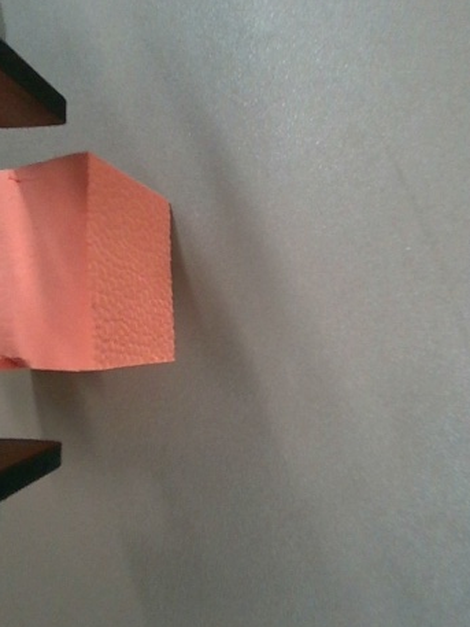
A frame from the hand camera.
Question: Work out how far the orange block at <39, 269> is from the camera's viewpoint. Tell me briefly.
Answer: Close to 13.9 cm.

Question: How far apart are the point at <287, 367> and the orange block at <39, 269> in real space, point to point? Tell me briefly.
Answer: ~8.6 cm

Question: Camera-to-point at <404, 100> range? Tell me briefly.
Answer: The point at <404, 100> sits about 17.5 cm away.

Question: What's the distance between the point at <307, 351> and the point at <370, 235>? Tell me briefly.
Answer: About 4.4 cm, straight-line.

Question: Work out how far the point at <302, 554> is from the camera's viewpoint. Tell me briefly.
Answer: Maybe 17.5 cm.

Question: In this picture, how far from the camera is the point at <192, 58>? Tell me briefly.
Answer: 19.5 cm.

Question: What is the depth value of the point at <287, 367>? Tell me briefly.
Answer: The camera is 18.0 cm from the point at <287, 367>.

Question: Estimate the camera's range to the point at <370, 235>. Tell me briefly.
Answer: Looks like 17.6 cm.

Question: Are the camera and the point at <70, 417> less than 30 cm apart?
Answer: Yes

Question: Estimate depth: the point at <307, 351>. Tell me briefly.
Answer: The camera is 17.9 cm from the point at <307, 351>.

